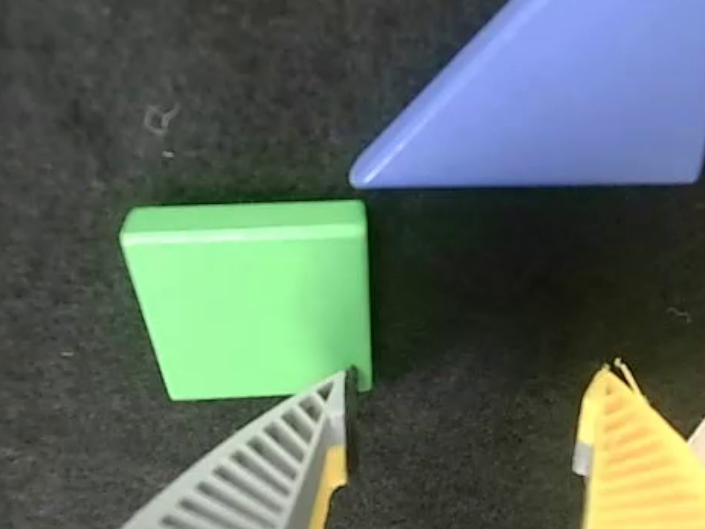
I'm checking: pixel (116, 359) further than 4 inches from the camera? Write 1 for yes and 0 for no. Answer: 1
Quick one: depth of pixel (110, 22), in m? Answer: about 0.095 metres
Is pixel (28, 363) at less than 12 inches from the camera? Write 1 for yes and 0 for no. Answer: 1
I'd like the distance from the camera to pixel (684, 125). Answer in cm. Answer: about 8.7 centimetres
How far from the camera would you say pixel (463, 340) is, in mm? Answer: about 121 millimetres
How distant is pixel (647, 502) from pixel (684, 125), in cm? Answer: about 4.8 centimetres
